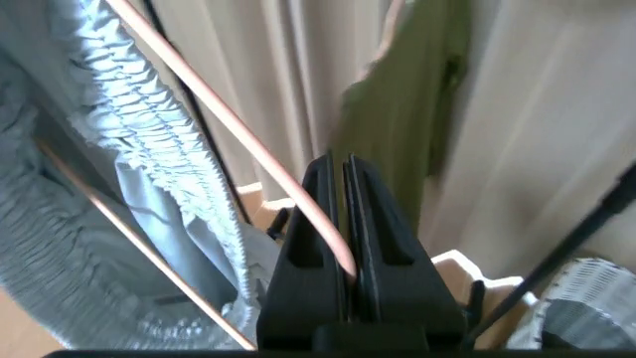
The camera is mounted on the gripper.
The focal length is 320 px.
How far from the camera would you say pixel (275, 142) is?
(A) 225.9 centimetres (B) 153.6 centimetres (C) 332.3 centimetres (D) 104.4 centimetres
D

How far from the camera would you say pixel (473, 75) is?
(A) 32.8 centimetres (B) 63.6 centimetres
B

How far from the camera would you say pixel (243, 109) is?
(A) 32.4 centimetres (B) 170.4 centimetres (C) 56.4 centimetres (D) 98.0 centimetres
D

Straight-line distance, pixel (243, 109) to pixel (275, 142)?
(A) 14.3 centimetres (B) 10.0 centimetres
A

